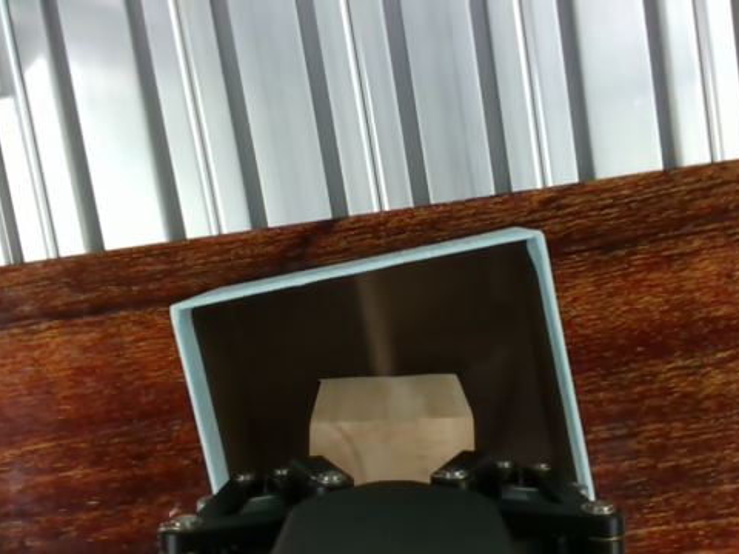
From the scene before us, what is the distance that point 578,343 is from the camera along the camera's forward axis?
337 millimetres

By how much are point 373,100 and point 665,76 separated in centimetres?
13.9

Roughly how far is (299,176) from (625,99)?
0.16m

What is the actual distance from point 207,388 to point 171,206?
103mm

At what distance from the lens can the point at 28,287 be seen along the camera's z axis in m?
0.35

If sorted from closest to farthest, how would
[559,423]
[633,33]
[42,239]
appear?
[559,423]
[633,33]
[42,239]

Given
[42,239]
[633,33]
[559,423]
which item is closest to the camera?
[559,423]

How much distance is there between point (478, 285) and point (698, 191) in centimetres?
11.4

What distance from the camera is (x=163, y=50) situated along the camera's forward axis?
33.9cm

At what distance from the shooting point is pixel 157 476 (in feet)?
1.16

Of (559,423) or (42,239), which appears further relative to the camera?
(42,239)

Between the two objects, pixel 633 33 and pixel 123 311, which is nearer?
pixel 633 33

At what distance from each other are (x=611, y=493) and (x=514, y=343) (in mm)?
91

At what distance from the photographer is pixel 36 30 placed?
0.34 meters

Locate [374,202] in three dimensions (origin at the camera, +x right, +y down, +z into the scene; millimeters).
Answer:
(3, -36, 339)

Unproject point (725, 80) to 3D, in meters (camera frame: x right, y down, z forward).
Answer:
(0.168, -0.093, 0.325)

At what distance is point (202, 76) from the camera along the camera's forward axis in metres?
0.34

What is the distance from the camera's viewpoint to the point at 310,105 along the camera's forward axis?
33.7 centimetres

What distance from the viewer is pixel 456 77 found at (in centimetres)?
33.2

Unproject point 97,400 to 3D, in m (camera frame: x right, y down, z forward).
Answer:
(-0.135, 0.062, 0.353)

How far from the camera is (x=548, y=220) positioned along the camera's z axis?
334 mm

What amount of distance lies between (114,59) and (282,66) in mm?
80
